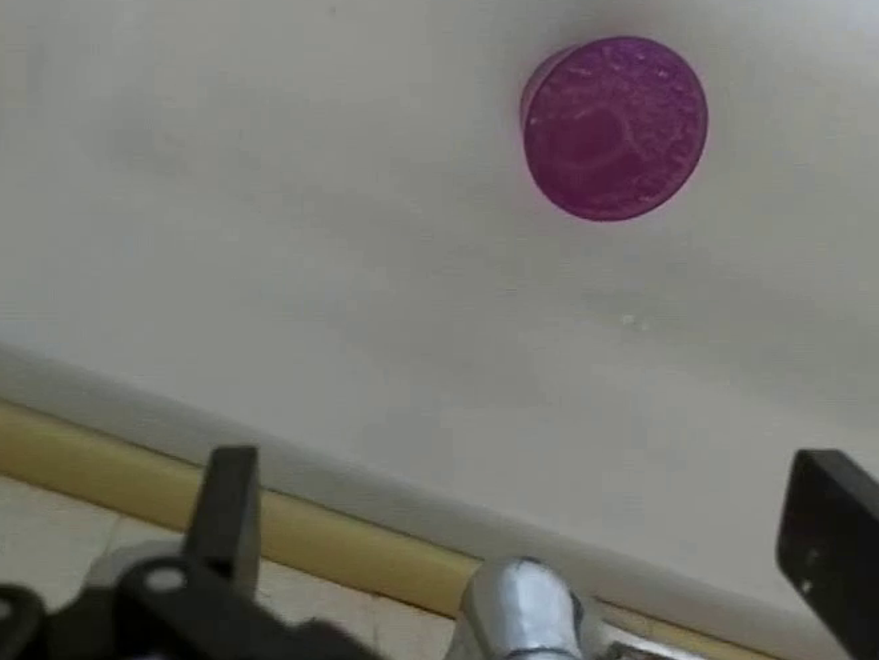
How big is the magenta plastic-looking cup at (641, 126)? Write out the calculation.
Real size ≈ 7.6 cm
Edge pixels: (524, 137), (706, 120)
Apparent size = sqrt((706 - 524)^2 + (137 - 120)^2) = 183 px
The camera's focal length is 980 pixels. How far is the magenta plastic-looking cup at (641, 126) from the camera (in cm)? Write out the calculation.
Distance = focal length * real size / apparent size = 980 * 7.6 / 183 = 40.7 cm
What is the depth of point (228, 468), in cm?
14.6
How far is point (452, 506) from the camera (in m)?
0.418
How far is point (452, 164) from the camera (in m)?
0.501
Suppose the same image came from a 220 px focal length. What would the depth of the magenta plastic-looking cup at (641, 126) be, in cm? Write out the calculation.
Distance = focal length * real size / apparent size = 220 * 7.6 / 183 = 9.1 cm
